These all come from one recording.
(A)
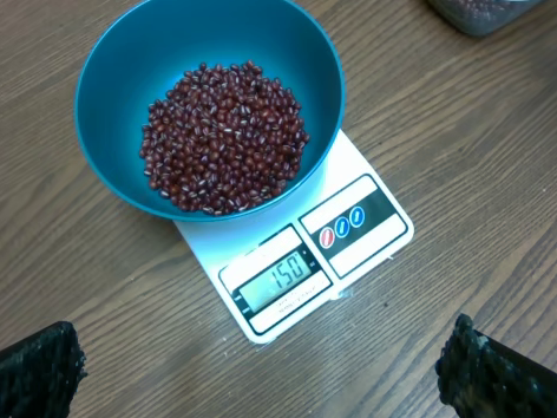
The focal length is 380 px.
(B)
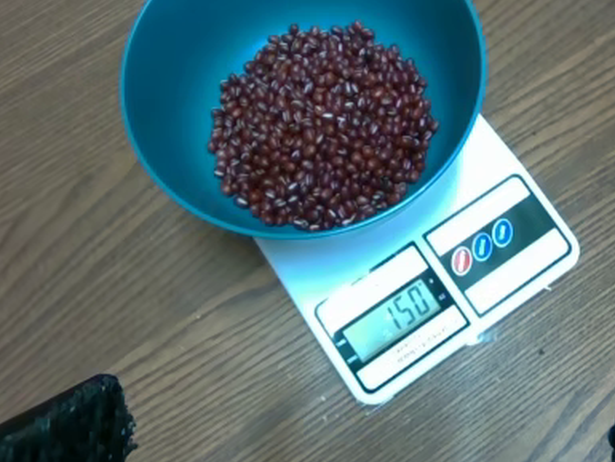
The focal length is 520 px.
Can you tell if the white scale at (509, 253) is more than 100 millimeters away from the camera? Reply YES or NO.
YES
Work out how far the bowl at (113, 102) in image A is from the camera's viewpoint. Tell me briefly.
Depth: 269 millimeters.
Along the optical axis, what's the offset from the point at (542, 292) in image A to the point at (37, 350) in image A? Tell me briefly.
Around -223 millimeters, I think.
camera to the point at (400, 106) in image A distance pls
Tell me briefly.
347 millimeters from the camera.
